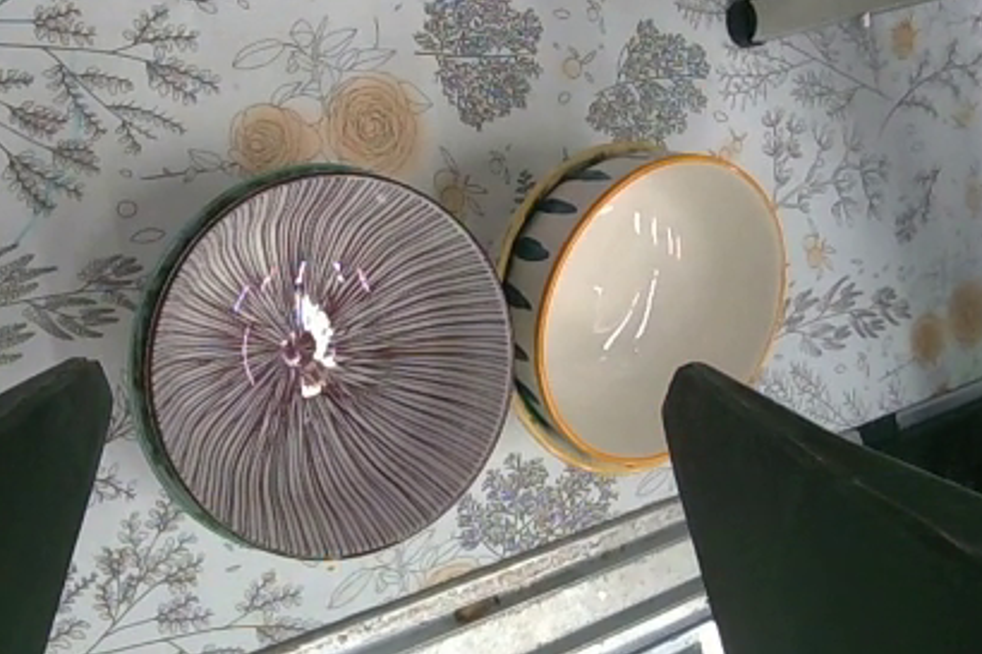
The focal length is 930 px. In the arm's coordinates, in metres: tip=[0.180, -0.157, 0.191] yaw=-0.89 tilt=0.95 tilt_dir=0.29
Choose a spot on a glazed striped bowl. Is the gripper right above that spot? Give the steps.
Glazed striped bowl: pixel (322, 362)
Where the gripper would land: (173, 313)
Gap right in the picture ≈ 0.058 m
Gap up in the picture ≈ -0.021 m
Picture right, in the arm's axes = (cos(yaw), sin(yaw)) = (cos(-0.89), sin(-0.89)) = (0.629, -0.777)
Picture up, in the arm's axes = (-sin(yaw), cos(yaw)) = (0.777, 0.629)
Move = gap right × picture right + gap up × picture up = 0.058 × (0.629, -0.777) + (-0.021) × (0.777, 0.629) = (0.020, -0.058) m
Target = tip + move = (0.180, -0.157) + (0.020, -0.058) = (0.200, -0.215) m
Length of the move = √(0.020² + (-0.058)²) = 0.061 m
Lined up (within 0.02 m)? 0.061 ≥ 0.02, so no
